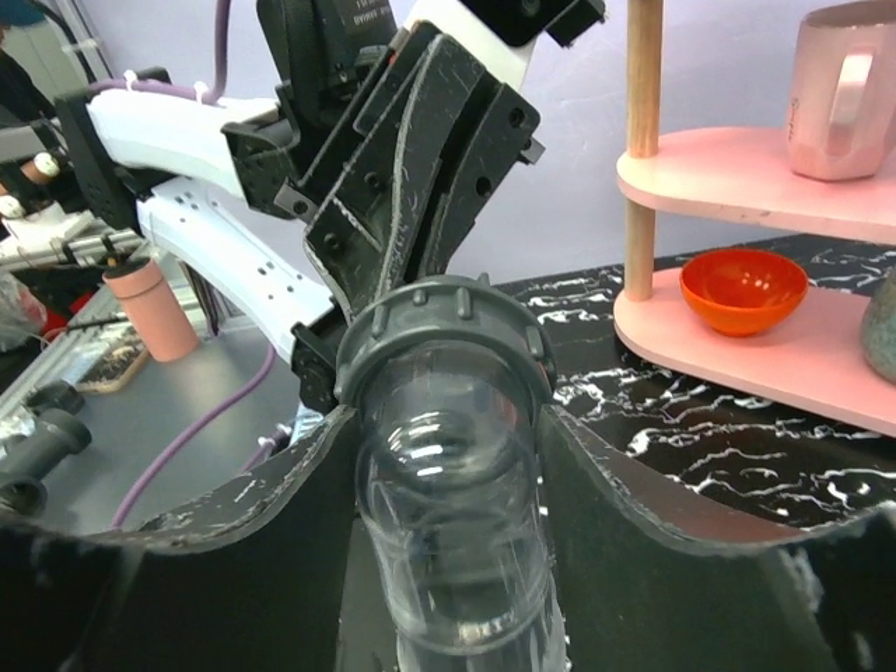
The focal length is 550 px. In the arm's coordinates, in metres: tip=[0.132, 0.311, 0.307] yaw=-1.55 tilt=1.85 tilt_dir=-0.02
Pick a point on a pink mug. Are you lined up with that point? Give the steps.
Pink mug: at (842, 125)
Spot straight below the gripper: (447, 413)
Error right in the image: about 0.263 m
Error up in the image: about 0.270 m
Image right, in the arm's axes = (cos(yaw), sin(yaw)) = (cos(-1.55), sin(-1.55)) = (0.021, -1.000)
Image up, in the arm's axes = (-sin(yaw), cos(yaw)) = (1.000, 0.021)
Move = error right * image right + error up * image up = 0.263 * (0.021, -1.000) + 0.270 * (1.000, 0.021) = (0.276, -0.257) m
Goal = tip + move = (0.132, 0.311) + (0.276, -0.257) = (0.408, 0.054) m
Length of the move = sqrt(0.276^2 + (-0.257)^2) = 0.377 m
Lined up (within 0.02 m)? 0.377 >= 0.02, so no
